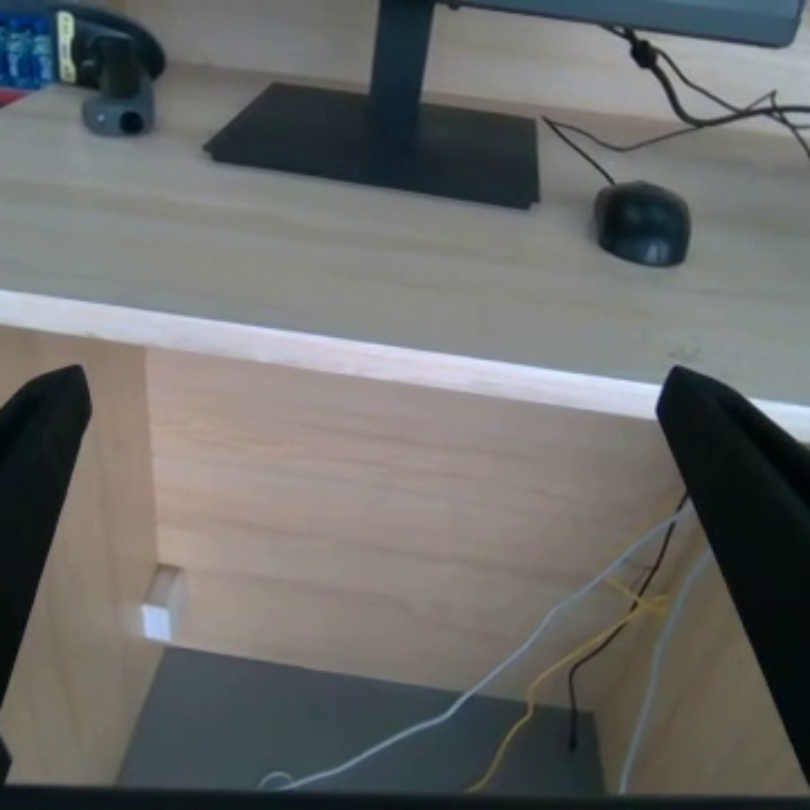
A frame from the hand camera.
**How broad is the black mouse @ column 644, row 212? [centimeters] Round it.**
5 centimeters

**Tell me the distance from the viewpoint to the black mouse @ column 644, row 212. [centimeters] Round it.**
42 centimeters

